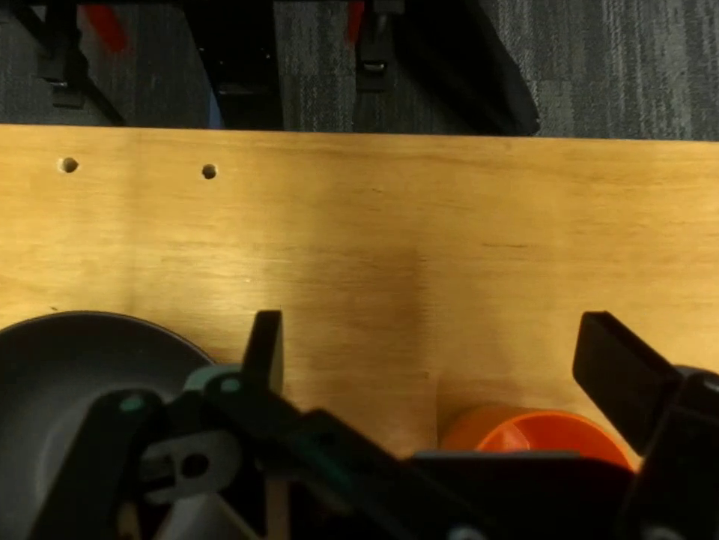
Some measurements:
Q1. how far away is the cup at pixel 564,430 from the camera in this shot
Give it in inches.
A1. Approximately 10.3 in

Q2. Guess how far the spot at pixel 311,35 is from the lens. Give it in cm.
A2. Approximately 109.5 cm

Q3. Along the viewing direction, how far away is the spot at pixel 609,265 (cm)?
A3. Approximately 33.5 cm

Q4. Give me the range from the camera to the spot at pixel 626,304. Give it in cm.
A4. Approximately 33.4 cm

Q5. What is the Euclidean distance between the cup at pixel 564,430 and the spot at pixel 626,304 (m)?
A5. Approximately 0.111 m

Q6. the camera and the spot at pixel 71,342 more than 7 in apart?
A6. Yes

